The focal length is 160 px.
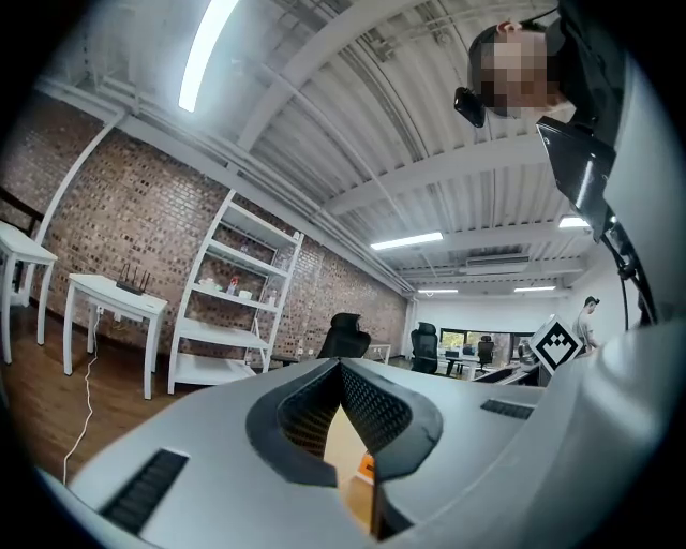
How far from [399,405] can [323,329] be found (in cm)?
295.7

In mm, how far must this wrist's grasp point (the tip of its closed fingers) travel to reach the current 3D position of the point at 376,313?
4331

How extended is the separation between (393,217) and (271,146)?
7.123 feet

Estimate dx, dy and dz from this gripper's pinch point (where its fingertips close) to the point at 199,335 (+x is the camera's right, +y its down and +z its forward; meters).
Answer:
(-1.242, 0.504, 0.982)

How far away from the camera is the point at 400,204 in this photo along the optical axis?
7.638 feet

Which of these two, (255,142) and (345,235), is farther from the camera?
(345,235)

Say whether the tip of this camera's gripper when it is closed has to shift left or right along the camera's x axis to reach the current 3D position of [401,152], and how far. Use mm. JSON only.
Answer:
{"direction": "right", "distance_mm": 668}

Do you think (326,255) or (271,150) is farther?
(326,255)

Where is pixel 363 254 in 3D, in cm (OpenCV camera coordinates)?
(46.7, -34.9, 330.5)

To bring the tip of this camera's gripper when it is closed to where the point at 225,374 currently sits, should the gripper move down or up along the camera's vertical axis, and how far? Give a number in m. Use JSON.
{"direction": "down", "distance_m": 1.014}

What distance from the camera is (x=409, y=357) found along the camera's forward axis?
476.6cm

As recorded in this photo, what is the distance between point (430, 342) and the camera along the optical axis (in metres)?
1.906

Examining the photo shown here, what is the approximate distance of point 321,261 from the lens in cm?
291.0

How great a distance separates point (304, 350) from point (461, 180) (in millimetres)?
3362

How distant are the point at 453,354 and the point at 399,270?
10.118ft

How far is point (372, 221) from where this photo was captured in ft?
9.587

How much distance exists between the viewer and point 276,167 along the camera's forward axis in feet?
6.783

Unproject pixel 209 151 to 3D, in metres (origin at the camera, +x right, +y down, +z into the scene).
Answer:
(-1.736, -1.583, 1.474)

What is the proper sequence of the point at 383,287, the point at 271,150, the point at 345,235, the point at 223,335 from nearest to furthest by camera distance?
the point at 223,335 → the point at 271,150 → the point at 345,235 → the point at 383,287

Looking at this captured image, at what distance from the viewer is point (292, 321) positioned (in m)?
2.392

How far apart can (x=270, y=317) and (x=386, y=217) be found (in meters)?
2.478

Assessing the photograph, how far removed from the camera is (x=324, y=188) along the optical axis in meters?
2.343

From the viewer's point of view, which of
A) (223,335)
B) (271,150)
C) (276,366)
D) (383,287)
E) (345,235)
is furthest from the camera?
(383,287)

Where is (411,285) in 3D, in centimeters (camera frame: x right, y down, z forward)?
(234.1, 48.0, 516.3)

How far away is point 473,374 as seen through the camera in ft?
5.268

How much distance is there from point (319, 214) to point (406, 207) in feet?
4.491
